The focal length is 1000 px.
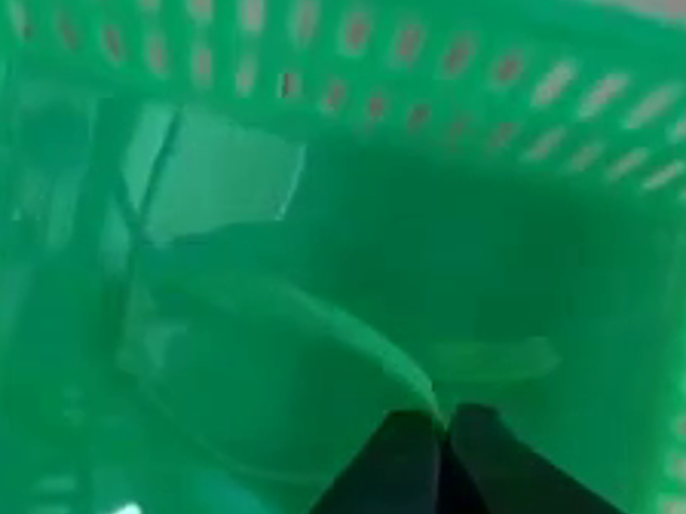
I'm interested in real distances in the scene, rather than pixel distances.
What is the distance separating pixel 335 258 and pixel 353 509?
3.72 inches

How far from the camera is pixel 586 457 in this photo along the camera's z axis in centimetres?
17.3

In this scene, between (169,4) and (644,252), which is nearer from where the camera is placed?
(169,4)

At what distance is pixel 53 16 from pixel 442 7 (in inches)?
2.40

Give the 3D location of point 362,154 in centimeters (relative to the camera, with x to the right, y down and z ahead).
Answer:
(0.4, -1.7, 17.0)

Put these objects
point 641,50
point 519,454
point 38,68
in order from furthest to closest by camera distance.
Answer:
point 38,68, point 641,50, point 519,454

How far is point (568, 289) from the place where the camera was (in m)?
0.174

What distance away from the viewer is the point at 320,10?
130 mm

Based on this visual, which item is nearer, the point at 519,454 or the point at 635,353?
the point at 519,454

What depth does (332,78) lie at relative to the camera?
0.150m

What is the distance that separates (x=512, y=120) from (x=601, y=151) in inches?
0.66

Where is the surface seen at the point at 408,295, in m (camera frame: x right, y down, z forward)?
(0.011, 0.007, 0.171)

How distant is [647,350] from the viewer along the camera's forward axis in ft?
0.572

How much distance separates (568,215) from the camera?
0.174m

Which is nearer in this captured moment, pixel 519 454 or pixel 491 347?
pixel 519 454

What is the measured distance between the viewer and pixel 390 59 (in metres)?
0.140

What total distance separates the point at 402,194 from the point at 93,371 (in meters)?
0.060

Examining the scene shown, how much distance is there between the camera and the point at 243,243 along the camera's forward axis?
6.62 inches

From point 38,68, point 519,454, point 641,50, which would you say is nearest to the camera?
point 519,454

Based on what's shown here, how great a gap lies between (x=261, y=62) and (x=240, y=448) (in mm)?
64

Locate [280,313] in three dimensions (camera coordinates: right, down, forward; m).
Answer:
(-0.010, 0.010, 0.168)

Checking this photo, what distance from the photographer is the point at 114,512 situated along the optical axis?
0.165 meters

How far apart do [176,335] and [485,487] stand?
3.73 inches
